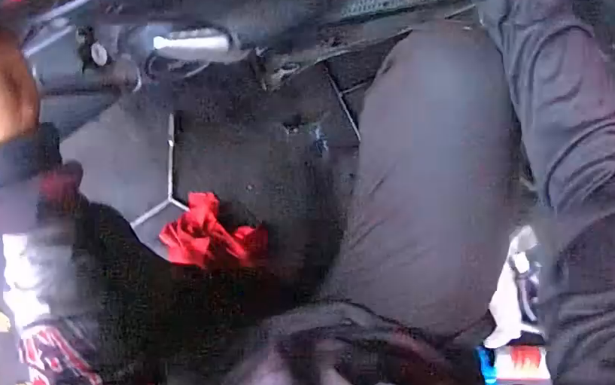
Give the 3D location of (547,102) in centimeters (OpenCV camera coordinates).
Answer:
(18.7, -6.7, 32.0)

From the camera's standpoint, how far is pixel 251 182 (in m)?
0.79

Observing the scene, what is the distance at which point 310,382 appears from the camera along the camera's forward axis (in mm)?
358

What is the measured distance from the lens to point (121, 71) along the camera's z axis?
559 mm

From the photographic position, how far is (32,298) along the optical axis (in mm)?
315

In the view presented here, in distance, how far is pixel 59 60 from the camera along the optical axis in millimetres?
489

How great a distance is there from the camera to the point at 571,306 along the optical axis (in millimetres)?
254

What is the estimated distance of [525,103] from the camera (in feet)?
1.11

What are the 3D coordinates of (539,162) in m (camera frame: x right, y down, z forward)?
(0.186, -0.022, 0.337)

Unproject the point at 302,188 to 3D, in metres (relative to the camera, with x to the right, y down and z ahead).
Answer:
(-0.009, -0.006, 0.793)

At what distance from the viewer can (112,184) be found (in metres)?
0.76

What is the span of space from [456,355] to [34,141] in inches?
17.11

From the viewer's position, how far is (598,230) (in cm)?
26.5
